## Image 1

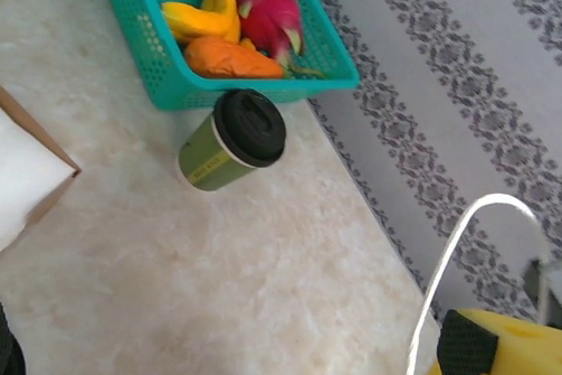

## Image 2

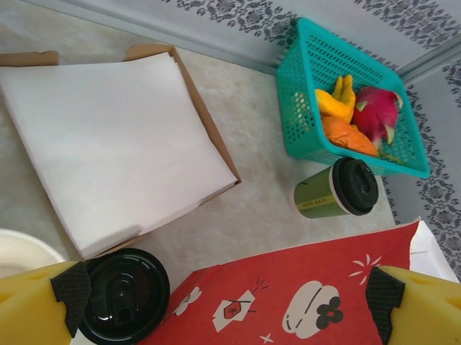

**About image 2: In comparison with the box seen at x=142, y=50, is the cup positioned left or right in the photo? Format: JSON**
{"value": "right"}

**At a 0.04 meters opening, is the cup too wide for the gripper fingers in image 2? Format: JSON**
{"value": true}

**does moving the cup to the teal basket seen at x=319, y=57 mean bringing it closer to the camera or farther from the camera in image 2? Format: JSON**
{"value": "farther"}

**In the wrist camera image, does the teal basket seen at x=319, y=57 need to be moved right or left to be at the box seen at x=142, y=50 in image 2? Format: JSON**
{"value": "left"}

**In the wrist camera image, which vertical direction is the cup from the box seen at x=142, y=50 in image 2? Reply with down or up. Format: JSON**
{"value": "down"}

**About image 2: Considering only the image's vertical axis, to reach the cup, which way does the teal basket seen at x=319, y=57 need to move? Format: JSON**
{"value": "down"}

